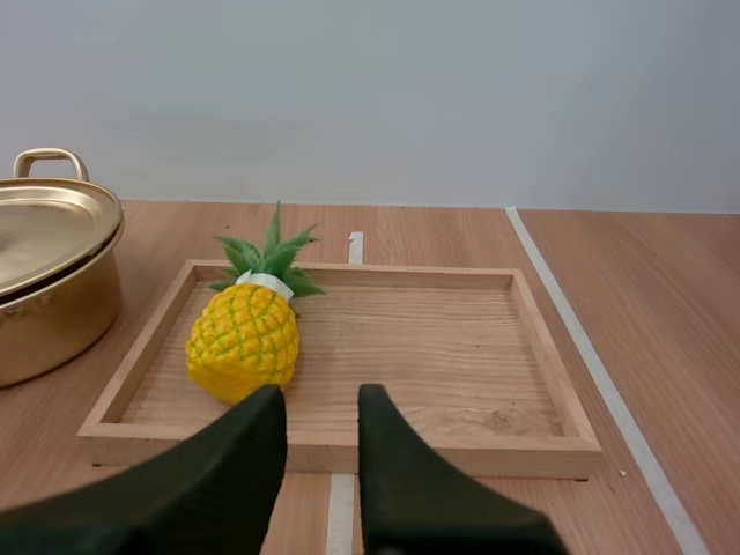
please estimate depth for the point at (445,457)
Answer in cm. roughly 22 cm
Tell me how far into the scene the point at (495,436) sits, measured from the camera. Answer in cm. roughly 23 cm
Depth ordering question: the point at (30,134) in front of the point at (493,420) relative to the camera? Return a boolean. false
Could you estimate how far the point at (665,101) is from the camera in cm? roughly 43 cm
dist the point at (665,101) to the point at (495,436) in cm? roughly 39 cm
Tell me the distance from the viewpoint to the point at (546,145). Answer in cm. roughly 45 cm
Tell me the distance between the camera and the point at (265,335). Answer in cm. roughly 23 cm
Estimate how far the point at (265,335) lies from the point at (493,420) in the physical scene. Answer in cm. roughly 14 cm
